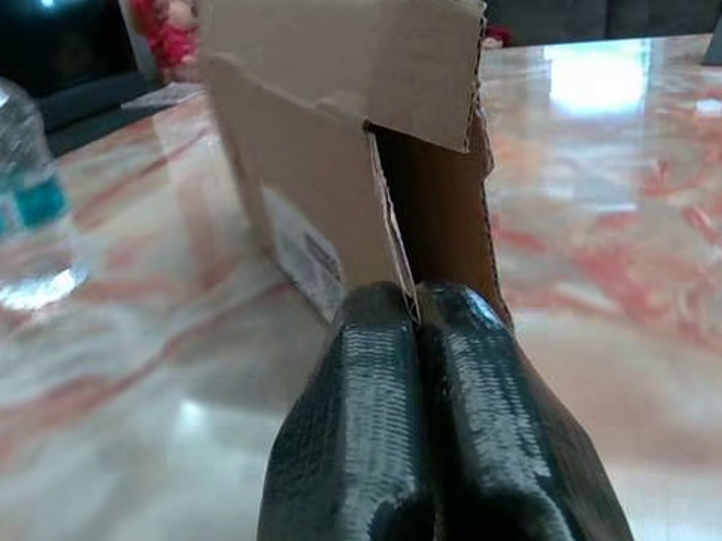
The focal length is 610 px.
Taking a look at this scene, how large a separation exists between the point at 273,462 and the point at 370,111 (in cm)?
7.5

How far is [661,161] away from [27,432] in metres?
0.388

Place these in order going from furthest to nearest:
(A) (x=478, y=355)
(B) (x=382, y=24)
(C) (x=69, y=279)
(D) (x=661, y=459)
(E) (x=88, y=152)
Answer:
(E) (x=88, y=152)
(C) (x=69, y=279)
(D) (x=661, y=459)
(B) (x=382, y=24)
(A) (x=478, y=355)

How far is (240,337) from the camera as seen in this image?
27.3 cm

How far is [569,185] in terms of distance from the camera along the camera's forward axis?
1.248 feet

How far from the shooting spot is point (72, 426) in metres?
0.235

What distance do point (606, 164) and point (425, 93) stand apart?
33.7 centimetres

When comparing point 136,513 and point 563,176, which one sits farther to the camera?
point 563,176

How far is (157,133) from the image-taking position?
658mm

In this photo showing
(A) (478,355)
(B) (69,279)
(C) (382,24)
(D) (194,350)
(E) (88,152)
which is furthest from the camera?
(E) (88,152)

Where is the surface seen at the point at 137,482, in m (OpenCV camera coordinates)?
(-0.075, 0.071, 0.205)

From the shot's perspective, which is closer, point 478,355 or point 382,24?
point 478,355

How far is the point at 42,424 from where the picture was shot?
0.781 ft

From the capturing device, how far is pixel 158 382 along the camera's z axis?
252 millimetres

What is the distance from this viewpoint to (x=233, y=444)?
214mm

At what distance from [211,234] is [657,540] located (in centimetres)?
29.6

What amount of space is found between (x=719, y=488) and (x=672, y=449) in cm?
1.7

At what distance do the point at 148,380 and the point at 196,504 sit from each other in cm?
7.6

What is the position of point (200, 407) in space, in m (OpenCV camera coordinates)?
(-0.061, 0.052, 0.234)

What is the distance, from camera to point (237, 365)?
255 millimetres

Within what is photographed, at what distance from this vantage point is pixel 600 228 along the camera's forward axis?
324mm

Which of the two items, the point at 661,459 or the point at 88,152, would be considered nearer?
the point at 661,459

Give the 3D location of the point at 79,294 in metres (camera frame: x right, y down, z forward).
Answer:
(-0.154, 0.013, 0.333)
